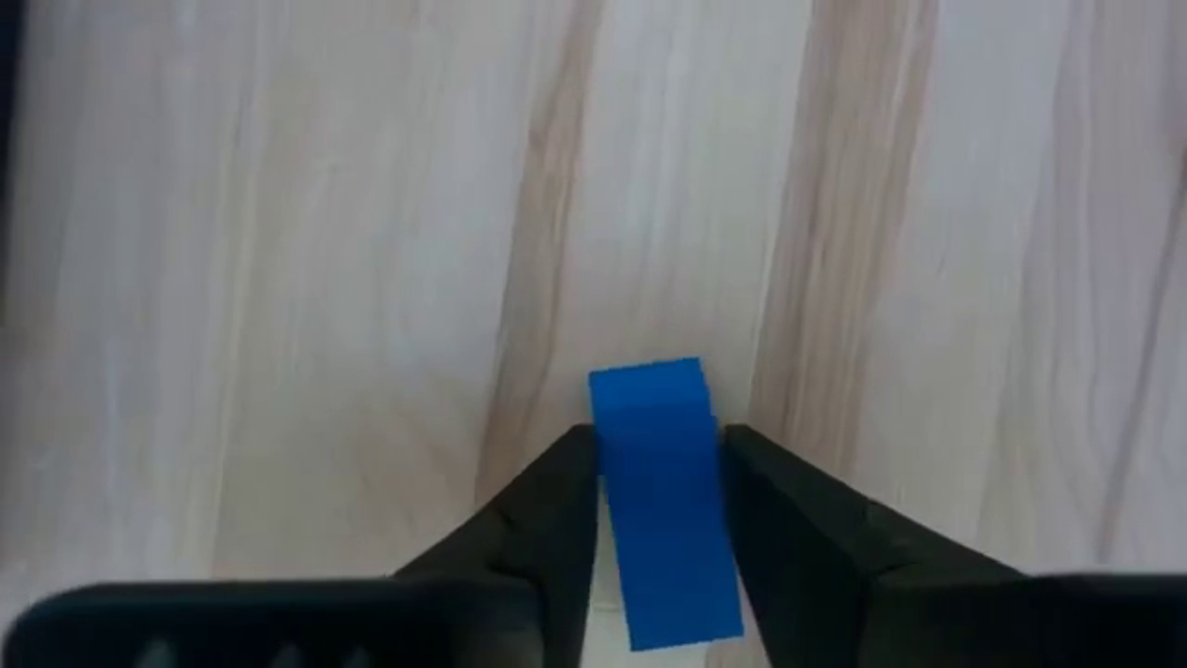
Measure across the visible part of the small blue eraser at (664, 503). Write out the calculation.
Actual size ≈ 1.8 cm
Edge pixels: (611, 513), (723, 494)
Size in the image = √((723 − 611)² + (513 − 494)²) = 114 px
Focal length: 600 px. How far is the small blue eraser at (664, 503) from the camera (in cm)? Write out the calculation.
Depth = focal length × actual size ÷ size in the image = 600 × 1.8 ÷ 114 = 9.5 cm
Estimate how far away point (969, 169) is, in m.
0.104
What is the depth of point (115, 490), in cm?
10.0
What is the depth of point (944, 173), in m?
0.104
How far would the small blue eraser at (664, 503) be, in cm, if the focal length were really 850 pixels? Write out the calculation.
Depth = focal length × actual size ÷ size in the image = 850 × 1.8 ÷ 114 = 13.4 cm
